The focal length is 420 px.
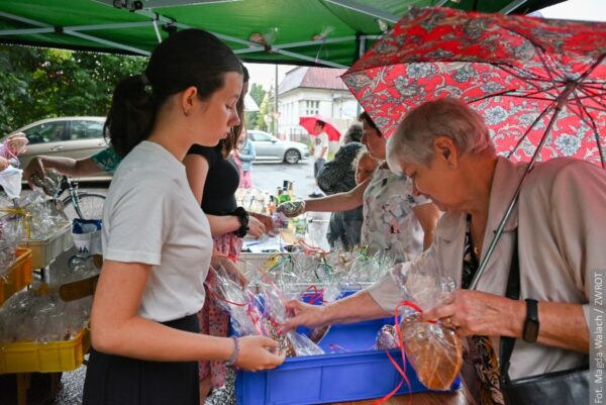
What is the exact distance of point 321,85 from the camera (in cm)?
2791

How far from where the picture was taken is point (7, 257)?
2.08m

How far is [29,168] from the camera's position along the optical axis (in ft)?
8.54

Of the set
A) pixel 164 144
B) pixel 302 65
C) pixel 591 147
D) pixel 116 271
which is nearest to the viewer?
pixel 116 271

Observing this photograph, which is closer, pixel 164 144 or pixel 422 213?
pixel 164 144

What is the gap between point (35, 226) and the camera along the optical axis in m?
2.67

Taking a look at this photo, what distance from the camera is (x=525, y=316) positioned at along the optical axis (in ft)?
3.51

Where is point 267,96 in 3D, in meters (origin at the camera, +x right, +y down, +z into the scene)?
(-4.41, -13.04, 51.22)

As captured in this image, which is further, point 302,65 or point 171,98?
point 302,65

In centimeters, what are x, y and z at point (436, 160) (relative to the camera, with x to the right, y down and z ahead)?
(43, -14, 135)

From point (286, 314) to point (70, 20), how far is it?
3.40 m

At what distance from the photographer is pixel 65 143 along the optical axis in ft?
28.7

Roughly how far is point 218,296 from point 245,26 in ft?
9.49

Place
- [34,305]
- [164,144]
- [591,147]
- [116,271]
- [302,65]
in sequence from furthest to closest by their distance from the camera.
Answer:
[302,65] → [34,305] → [591,147] → [164,144] → [116,271]

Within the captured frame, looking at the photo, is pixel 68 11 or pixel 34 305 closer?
pixel 34 305

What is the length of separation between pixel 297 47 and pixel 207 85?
3332mm

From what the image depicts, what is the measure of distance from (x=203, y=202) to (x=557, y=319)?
1659 mm

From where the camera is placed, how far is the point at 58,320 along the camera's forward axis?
2299mm

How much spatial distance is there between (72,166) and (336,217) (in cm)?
216

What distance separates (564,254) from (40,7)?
12.6ft

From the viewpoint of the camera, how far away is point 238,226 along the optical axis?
2.23 m

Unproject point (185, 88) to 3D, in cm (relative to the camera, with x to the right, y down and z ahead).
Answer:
(-32, -31, 112)

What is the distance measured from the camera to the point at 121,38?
156 inches
